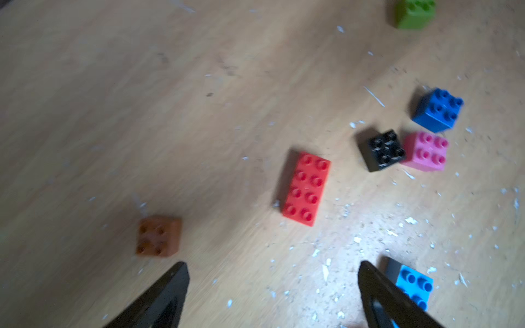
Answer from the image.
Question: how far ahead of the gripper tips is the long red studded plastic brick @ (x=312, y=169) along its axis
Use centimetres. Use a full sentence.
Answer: To be level with the long red studded plastic brick @ (x=312, y=169), the gripper must still advance 9.8 cm.

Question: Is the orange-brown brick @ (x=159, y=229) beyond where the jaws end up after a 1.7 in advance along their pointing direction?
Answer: Yes.

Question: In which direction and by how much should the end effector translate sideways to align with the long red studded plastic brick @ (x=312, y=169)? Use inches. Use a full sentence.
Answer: The horizontal offset in the image from the tool tip to the long red studded plastic brick @ (x=312, y=169) is 1.7 in to the right.

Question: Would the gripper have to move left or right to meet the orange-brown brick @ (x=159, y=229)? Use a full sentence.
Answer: With the gripper as reference, the orange-brown brick @ (x=159, y=229) sits to the left.

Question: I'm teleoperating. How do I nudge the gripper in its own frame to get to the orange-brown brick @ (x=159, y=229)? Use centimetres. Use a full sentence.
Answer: The fingertips will meet the orange-brown brick @ (x=159, y=229) after a gripper-frame move of 10.1 cm to the left, 3.7 cm down and 6.4 cm forward.

